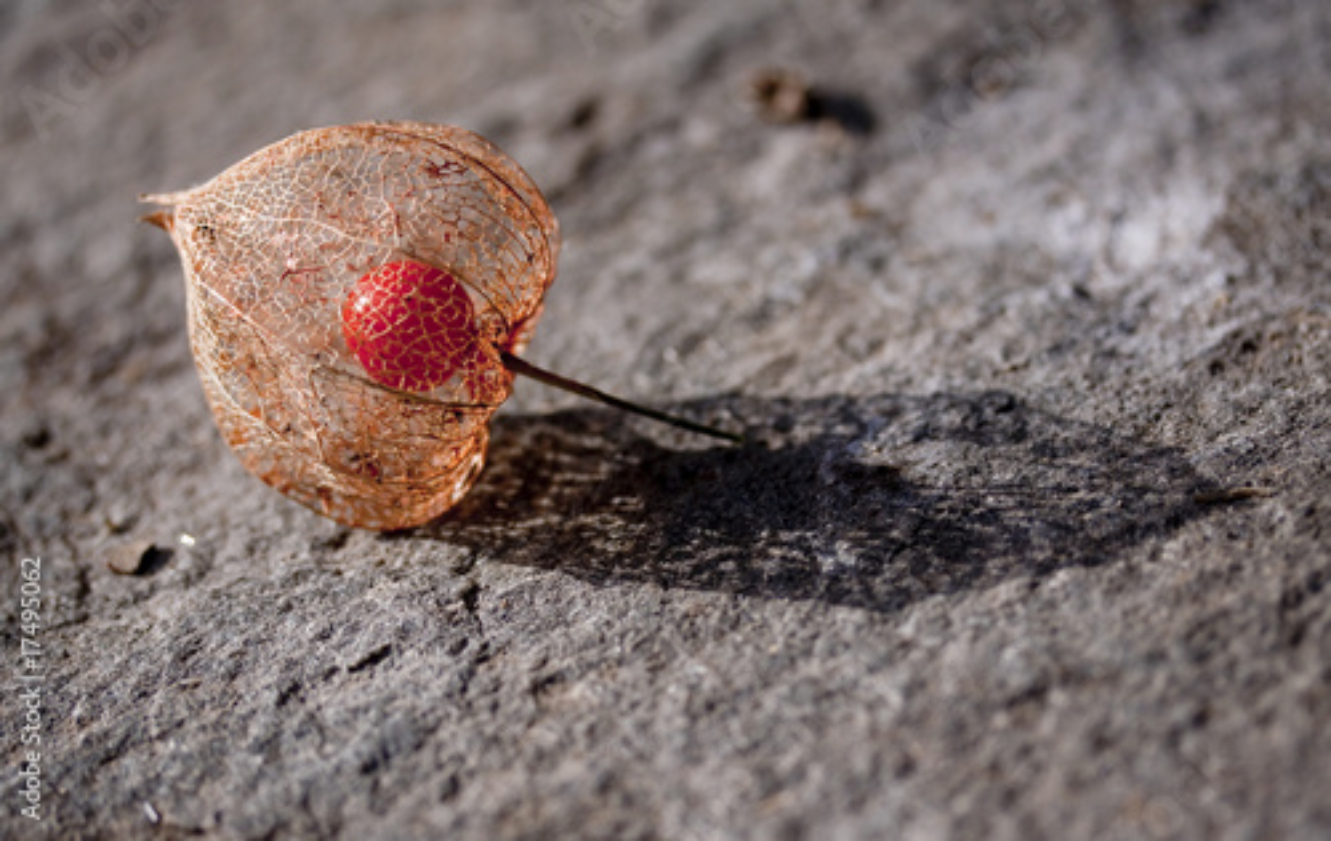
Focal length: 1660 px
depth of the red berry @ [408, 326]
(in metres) 0.158 m or so.
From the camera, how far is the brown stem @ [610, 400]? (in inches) Roughly 6.8 in.
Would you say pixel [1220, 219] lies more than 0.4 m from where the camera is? no
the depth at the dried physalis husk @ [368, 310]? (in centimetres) 15.8 cm or so.
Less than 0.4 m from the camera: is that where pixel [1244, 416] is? yes
